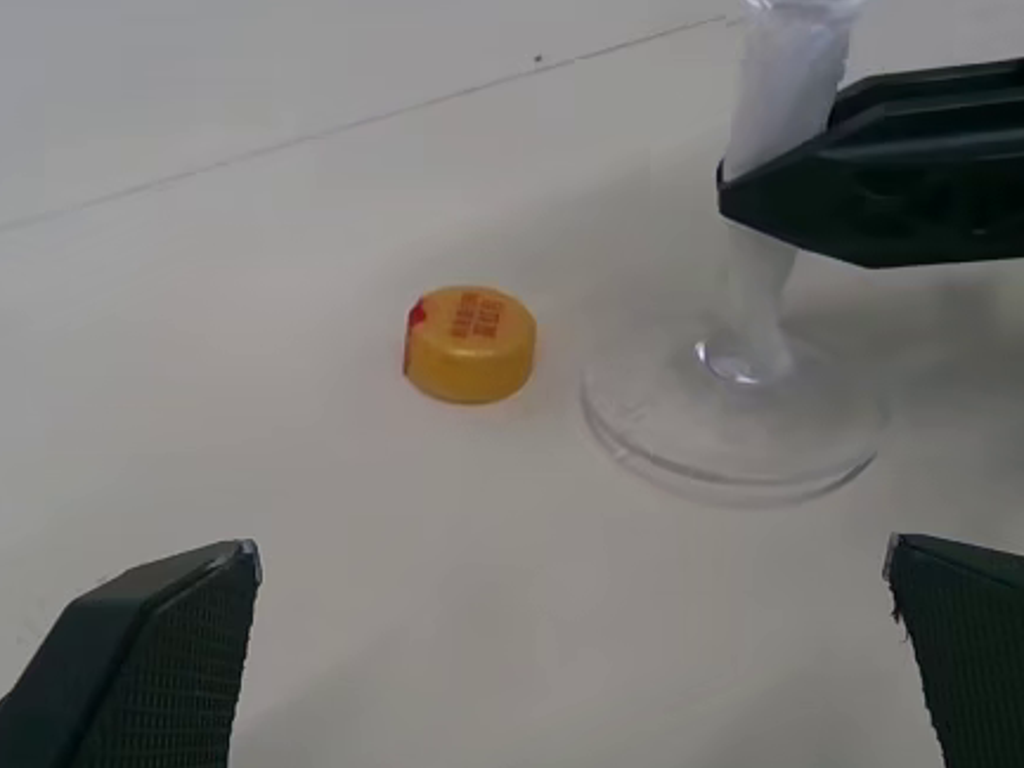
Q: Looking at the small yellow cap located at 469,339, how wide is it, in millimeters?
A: 28mm
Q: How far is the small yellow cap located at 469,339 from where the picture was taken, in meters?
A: 0.204m
